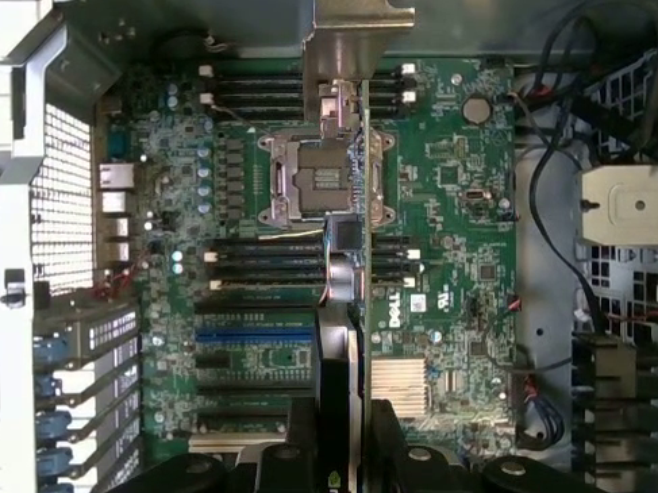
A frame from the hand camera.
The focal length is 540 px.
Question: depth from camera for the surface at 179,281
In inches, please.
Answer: Looks like 15.6 in.

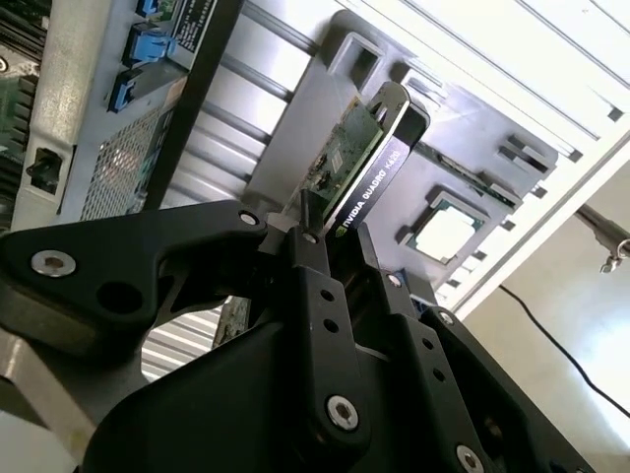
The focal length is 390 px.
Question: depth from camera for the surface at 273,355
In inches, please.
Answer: Looks like 3.0 in.

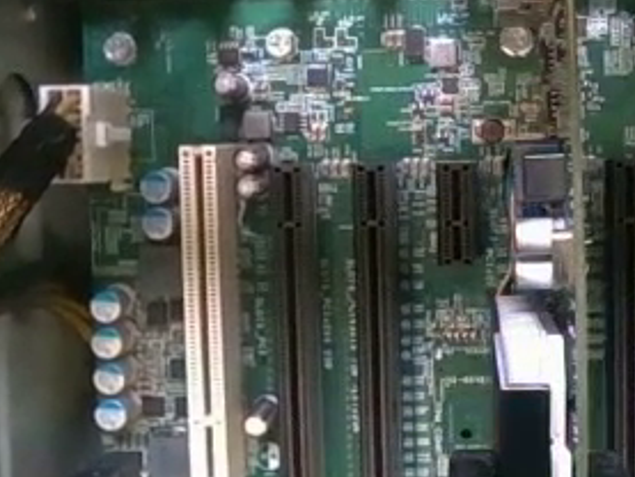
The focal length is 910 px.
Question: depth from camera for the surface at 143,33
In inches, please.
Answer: Looks like 9.3 in.

